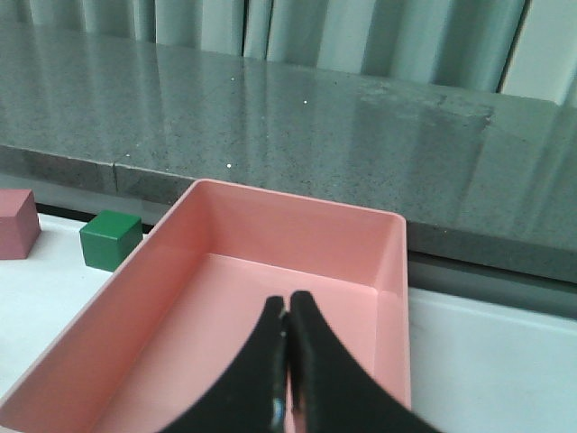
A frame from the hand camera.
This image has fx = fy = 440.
Is the separation between pixel (213, 411) and the camera under 0.1 m? Yes or no? -> Yes
At what distance from the camera does pixel (81, 77) appear? No need to be exact. Answer in a sentence. -> The distance between the lens and pixel (81, 77) is 0.82 m.
Work out how far pixel (78, 80) is from the camera's viewpoint. No need to be exact. Answer in a sentence. -> Pixel (78, 80) lies at roughly 0.80 m from the camera.
Which object, pixel (109, 88) or pixel (386, 88), has more distance to the camera? Answer in a sentence. -> For pixel (109, 88) versus pixel (386, 88), the deeper object is pixel (386, 88).
